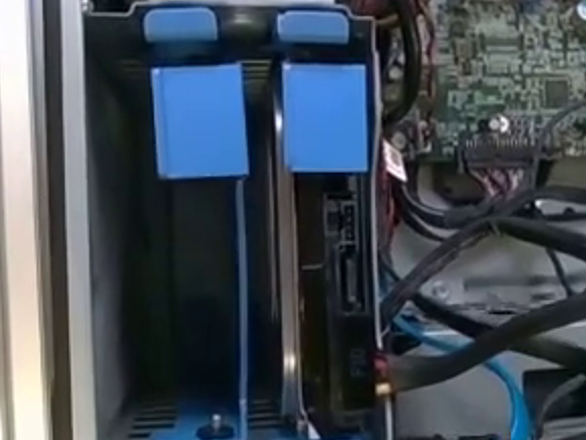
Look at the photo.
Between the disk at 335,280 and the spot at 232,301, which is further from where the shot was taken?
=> The more distant is the spot at 232,301.
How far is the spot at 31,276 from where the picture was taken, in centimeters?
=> The camera is 34.2 centimeters from the spot at 31,276.
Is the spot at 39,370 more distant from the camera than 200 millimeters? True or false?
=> true
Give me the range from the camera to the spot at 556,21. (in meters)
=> That's 0.344 meters.
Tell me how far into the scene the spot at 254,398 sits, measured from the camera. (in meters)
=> I'd say 0.228 meters.
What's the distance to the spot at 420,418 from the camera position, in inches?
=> Roughly 9.9 inches from the viewpoint.
